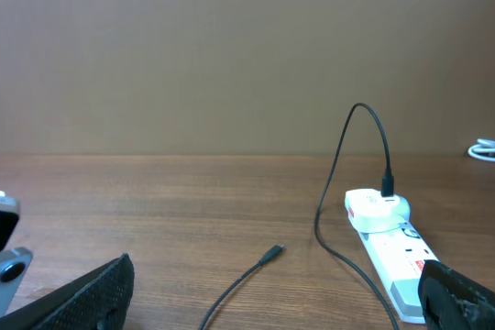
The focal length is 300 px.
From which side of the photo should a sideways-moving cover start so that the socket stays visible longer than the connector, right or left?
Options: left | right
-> left
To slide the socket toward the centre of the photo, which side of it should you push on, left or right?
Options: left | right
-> right
